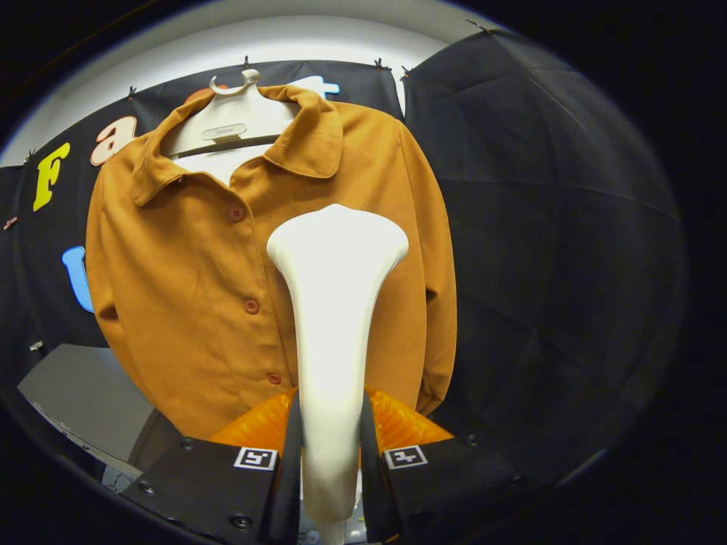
Operator: Is it the case that the surface at [213, 177] lies farther from the camera than the surface at [237, 400]? Write 1 for yes and 0 for no.
Robot: 0
Operator: Which object lies further away from the lens, the surface at [535, 337] or the mustard-brown button-up jacket at [191, 288]?
Robot: surface at [535, 337]
Operator: Is it the surface at [273, 319] or the surface at [448, 317] that's farther from the camera?
Robot: surface at [448, 317]
Operator: Next: depth of the surface at [516, 235] minus depth of the surface at [385, 355]. In millimetres, please.
Robot: 299
Operator: Please compute the straight-line distance between the mustard-brown button-up jacket at [191, 288] and the surface at [448, 317]. In millimetres, please.
Robot: 290
Operator: What's the length of the vector from the surface at [535, 337] to the surface at [237, 400]? In millimetres, please.
Robot: 644
